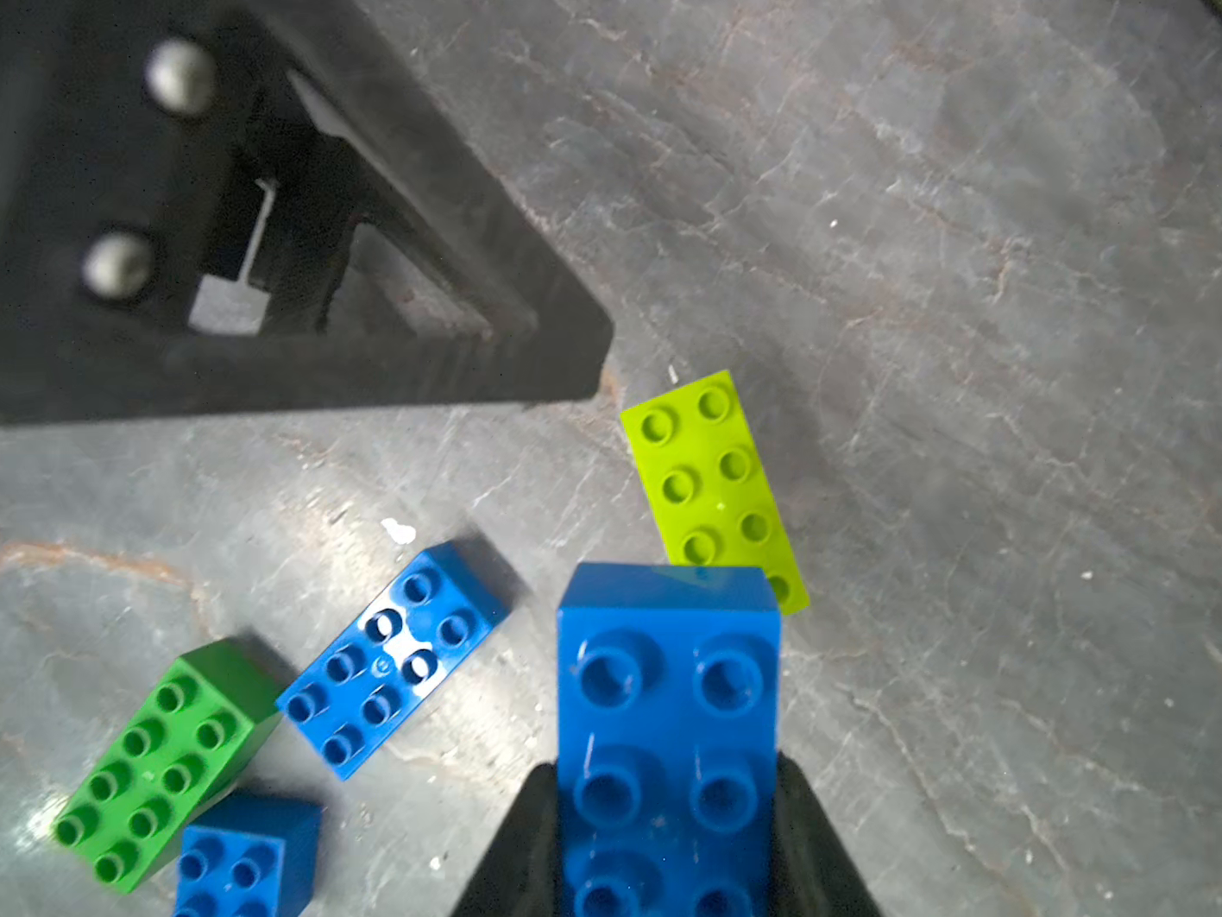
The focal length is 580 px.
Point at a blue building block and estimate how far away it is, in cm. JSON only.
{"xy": [670, 639], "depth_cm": 8.2}
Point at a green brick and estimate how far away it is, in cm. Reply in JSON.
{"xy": [688, 430], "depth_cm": 15.9}
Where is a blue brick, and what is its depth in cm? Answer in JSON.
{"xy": [250, 844], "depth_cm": 17.8}
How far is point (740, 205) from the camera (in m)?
0.197
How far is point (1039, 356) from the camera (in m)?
0.194
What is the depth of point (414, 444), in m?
0.197
